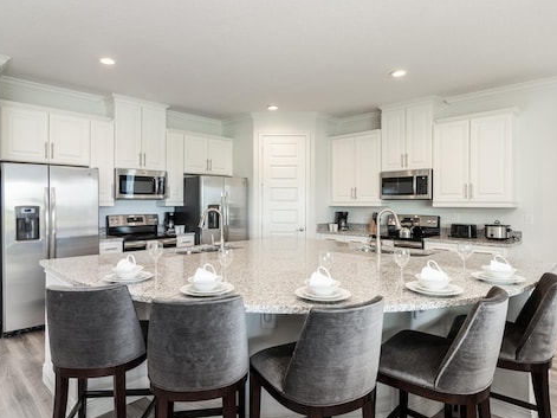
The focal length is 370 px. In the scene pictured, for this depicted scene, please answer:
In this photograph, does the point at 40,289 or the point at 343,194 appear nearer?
the point at 40,289

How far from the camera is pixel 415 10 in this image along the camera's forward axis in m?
2.57

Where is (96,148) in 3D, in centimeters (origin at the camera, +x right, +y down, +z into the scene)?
(-215, -71, 439)

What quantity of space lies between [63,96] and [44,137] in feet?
2.35

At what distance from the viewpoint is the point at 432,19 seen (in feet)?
8.85

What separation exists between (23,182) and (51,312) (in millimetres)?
2580

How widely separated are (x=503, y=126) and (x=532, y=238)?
130cm

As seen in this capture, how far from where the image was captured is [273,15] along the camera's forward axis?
2658 millimetres

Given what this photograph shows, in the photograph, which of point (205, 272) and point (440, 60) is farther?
point (440, 60)

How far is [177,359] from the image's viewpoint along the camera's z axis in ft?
4.53

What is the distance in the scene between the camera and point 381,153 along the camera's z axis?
5.15 m

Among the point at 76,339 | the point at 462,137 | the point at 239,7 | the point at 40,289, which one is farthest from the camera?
the point at 462,137

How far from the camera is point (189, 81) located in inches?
160

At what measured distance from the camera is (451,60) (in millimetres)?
3481

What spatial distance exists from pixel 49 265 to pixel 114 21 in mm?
1802

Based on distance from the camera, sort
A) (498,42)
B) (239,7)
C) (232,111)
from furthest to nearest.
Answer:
1. (232,111)
2. (498,42)
3. (239,7)

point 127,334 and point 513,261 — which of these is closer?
point 127,334

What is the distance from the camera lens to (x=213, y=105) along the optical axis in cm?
506

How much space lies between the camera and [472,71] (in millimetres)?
3755

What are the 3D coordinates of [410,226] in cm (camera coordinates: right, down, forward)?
(180, 24, 504)

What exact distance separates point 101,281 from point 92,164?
9.44 ft

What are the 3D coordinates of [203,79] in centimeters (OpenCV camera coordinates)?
(-80, -139, 401)

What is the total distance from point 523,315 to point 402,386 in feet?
3.13
